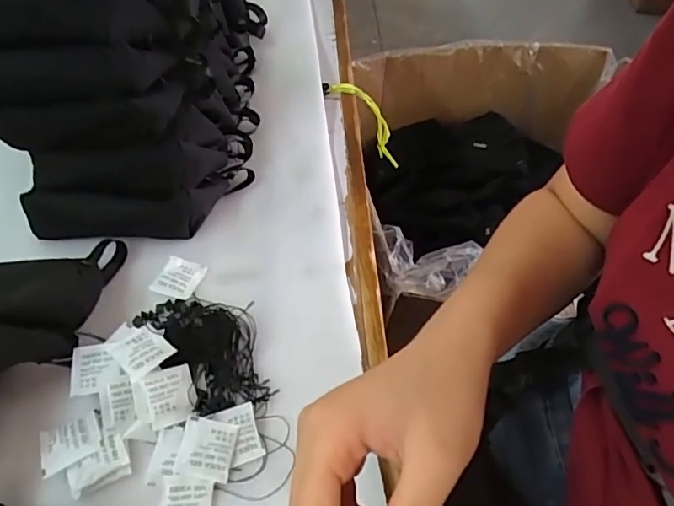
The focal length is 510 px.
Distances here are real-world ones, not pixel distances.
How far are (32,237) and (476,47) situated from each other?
0.894 meters

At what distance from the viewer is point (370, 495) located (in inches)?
9.49

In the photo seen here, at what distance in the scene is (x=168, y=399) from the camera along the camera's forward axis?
39.3 centimetres

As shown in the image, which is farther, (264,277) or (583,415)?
(264,277)

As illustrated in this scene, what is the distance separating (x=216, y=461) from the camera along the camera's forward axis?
14.75 inches

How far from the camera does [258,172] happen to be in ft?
1.815

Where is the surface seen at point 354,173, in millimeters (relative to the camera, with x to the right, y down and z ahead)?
(19, -89, 571)

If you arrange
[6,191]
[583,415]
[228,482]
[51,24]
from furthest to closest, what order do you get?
1. [6,191]
2. [51,24]
3. [228,482]
4. [583,415]

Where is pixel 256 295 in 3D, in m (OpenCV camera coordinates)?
(-0.074, 0.039, 0.472)

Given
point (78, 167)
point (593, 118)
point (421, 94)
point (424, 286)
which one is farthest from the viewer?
point (421, 94)

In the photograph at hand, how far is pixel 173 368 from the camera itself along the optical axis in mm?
407

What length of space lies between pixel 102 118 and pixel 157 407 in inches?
9.94

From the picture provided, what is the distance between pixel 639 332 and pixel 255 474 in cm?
27.3

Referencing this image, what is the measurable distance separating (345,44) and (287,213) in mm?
321

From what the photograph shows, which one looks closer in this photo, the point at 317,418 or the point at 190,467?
the point at 317,418

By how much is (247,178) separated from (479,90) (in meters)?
0.743

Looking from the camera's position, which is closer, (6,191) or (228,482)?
(228,482)

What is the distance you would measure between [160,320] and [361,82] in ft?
2.198

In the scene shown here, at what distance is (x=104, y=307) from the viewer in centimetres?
45.6

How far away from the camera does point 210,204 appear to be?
1.661ft

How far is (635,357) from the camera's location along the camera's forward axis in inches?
9.70

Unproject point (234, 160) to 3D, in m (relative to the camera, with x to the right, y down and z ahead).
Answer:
(-0.112, -0.101, 0.559)

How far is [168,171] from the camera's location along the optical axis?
0.478 metres
